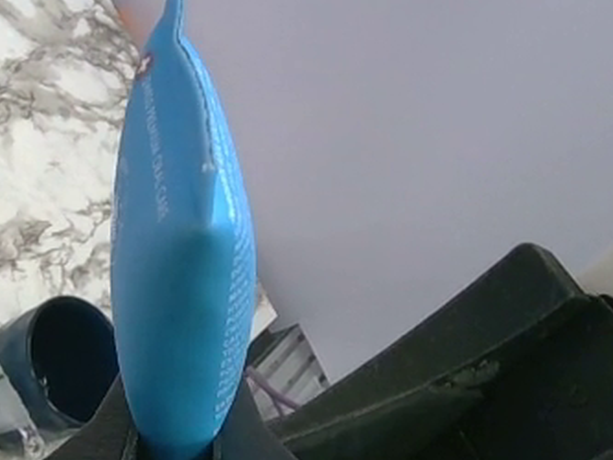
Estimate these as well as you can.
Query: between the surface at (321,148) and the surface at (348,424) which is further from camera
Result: the surface at (321,148)
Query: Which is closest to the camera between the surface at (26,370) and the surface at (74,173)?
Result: the surface at (26,370)
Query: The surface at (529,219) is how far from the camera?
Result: 79.8 cm
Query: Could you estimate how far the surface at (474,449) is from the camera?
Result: 19.8 cm
